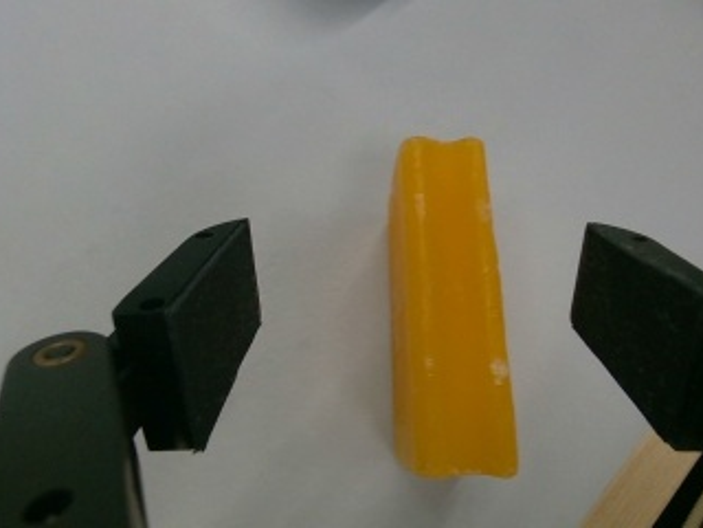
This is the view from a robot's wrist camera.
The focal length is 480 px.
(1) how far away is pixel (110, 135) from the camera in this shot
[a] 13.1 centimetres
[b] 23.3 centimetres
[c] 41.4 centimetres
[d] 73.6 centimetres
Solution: [b]
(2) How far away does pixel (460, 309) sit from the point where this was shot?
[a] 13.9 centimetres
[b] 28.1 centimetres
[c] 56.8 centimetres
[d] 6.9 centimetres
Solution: [a]
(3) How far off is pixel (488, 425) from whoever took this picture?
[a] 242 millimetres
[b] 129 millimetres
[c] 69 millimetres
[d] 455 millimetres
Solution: [b]
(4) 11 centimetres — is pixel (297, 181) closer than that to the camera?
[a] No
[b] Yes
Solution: [a]
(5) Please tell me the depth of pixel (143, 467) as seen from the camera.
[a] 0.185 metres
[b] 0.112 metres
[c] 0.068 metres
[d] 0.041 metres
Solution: [a]
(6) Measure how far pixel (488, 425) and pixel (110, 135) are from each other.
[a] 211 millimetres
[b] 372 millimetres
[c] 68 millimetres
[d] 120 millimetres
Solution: [a]
